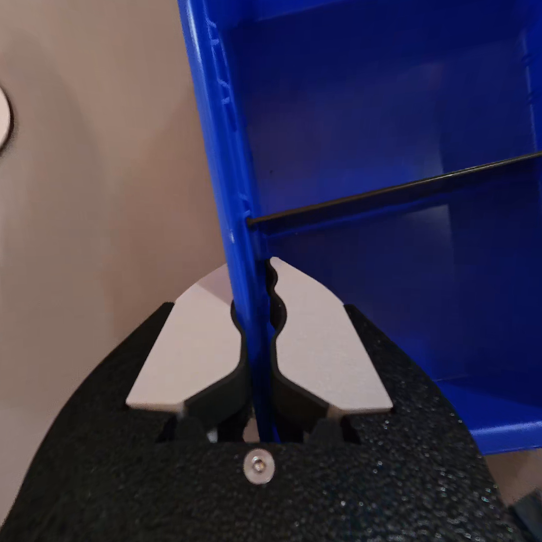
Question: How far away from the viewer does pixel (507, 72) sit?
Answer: 190 millimeters

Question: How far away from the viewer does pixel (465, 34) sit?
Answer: 187 millimeters

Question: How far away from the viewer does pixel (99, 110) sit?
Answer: 186 millimeters

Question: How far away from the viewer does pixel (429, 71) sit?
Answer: 187 millimeters

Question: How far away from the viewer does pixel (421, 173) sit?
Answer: 191 millimeters

